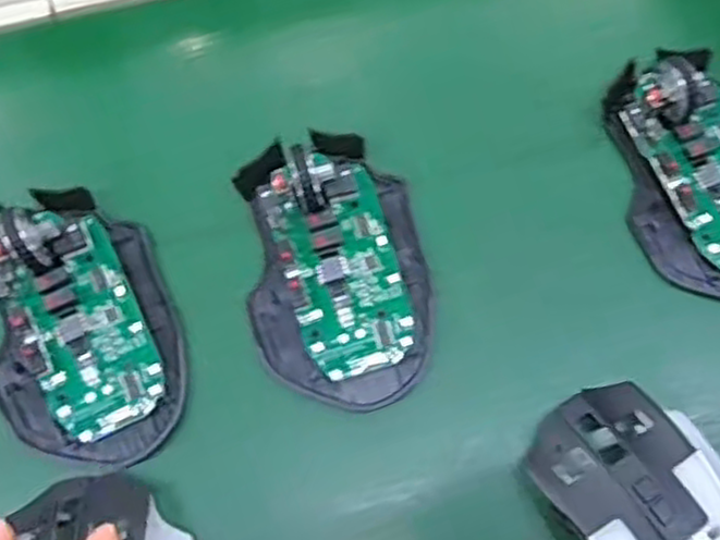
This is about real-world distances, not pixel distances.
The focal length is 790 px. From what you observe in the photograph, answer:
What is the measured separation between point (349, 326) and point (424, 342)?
31 millimetres

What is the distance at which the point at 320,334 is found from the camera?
32.0cm

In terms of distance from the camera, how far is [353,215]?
33.4 cm

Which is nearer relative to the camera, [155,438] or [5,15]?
[155,438]

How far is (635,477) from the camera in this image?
0.27 meters

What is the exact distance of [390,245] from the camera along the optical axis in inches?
12.94

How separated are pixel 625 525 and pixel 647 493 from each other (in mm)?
13

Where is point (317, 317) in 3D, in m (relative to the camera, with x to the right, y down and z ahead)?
(-0.017, 0.019, 0.322)

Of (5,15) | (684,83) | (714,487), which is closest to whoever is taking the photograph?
(714,487)

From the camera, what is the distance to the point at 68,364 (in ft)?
1.07

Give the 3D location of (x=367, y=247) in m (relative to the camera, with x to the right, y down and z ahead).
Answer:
(0.004, -0.009, 0.330)

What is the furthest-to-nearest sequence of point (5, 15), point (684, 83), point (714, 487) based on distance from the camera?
point (5, 15), point (684, 83), point (714, 487)

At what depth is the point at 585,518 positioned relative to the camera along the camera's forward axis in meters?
0.27

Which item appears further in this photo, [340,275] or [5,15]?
[5,15]

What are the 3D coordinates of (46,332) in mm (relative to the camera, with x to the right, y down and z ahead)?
(-124, 26, 329)

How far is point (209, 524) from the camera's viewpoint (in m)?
0.31

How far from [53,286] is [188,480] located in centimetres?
9.6

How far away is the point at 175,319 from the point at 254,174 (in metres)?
0.07

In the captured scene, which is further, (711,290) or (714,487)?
(711,290)

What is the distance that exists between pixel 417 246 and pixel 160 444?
0.13 m

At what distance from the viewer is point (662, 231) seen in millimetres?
326

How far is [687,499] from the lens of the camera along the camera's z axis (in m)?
0.26
